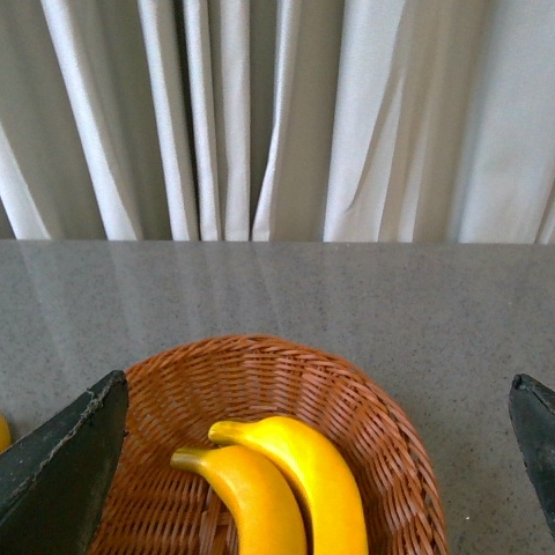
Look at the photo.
- Answer right or left: which side of the wicker basket located at (161, 509) is the gripper on in the image?
- right
- Is the straight-line separation between the glossy yellow banana located at (320, 479) and the gripper's fingertips more than 40 cm? Yes or no?
- no
- If we drive the gripper forward 20 cm, do the fingertips go past the point where they'd be even with the wicker basket located at (161, 509)? Yes or no?
- yes
